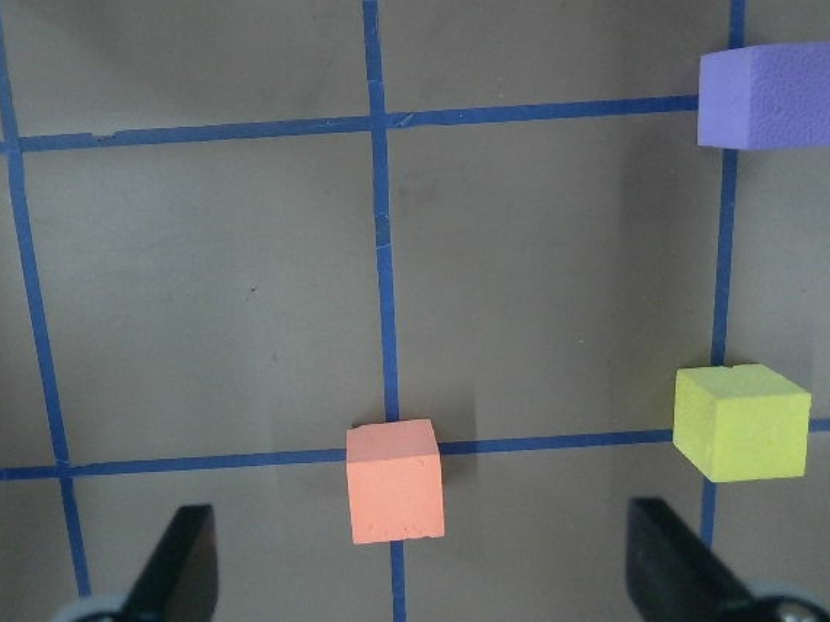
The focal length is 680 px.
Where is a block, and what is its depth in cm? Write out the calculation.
Position in the image: (395, 462)
Endpoints: (389, 423), (400, 539)
Apparent span = sqrt((400 - 389)**2 + (539 - 423)**2) = 117 px
Physical span ~ 7.6 cm
Distance = focal length * physical span / apparent span = 680 * 7.6 / 117 = 44.2 cm
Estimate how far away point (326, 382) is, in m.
0.482
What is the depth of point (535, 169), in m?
0.451
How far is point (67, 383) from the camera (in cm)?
48.1
